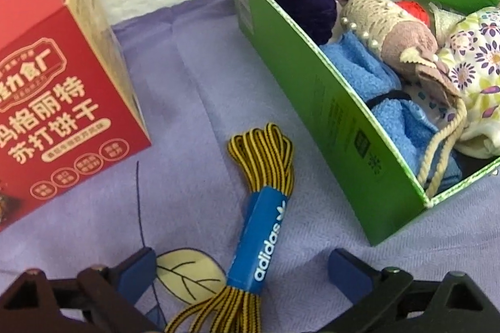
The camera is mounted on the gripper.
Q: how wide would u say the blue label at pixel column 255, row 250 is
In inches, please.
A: 0.7 in.
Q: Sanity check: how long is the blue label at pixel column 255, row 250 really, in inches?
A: 2.1 in.
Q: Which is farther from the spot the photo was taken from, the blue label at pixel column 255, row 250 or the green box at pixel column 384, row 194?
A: The blue label.
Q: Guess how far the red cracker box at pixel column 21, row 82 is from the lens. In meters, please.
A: 0.108 m.
